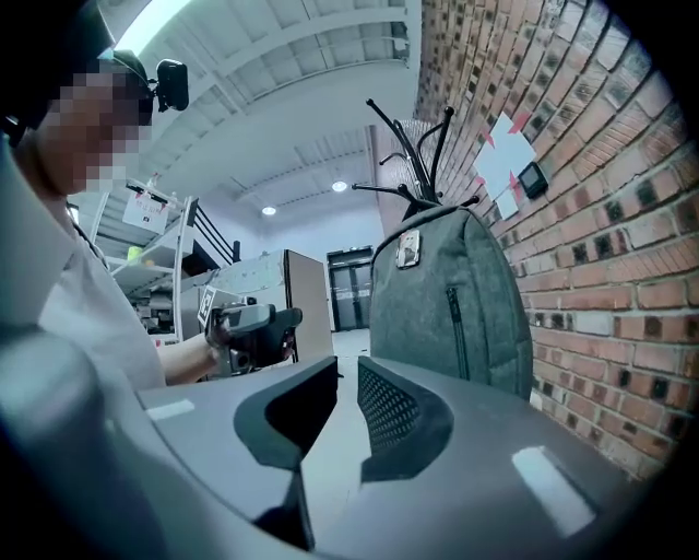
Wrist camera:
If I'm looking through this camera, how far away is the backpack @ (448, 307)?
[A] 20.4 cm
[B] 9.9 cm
A
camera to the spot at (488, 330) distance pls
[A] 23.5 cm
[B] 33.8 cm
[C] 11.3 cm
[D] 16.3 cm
D
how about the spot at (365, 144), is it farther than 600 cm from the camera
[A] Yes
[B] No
B
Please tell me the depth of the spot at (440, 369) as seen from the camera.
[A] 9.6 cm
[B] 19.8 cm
B
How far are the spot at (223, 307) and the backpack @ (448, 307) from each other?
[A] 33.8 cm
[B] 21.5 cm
A
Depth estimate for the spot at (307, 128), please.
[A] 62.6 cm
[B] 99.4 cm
B
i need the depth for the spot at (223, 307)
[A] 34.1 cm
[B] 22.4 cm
B
